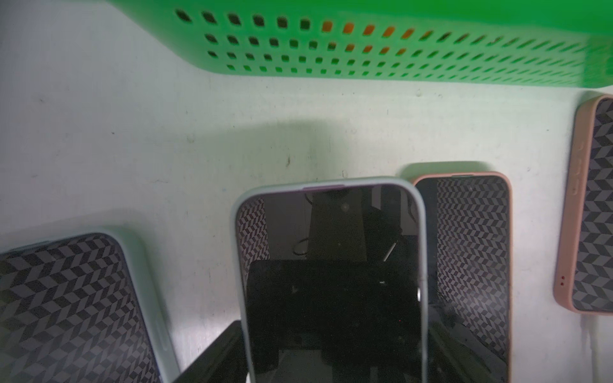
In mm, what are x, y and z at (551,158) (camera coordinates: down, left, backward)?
(-25, -179, -160)

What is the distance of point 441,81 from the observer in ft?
0.45

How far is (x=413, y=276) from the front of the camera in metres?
0.08

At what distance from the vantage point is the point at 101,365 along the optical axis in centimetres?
10.7

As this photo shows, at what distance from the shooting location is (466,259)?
14.2 centimetres

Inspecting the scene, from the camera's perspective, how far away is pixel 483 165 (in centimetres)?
14.9

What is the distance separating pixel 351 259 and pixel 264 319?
40mm

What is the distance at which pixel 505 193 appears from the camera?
0.14 metres

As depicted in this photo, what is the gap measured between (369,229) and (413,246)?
1.8cm

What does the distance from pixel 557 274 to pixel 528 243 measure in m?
0.03

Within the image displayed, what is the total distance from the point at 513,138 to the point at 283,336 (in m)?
0.19

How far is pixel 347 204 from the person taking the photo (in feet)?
0.28

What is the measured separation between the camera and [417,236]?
8.5cm

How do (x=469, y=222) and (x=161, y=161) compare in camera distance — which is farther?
(x=469, y=222)

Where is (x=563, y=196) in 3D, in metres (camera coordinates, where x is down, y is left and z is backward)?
(0.002, -0.193, -0.164)

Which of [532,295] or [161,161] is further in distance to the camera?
[532,295]
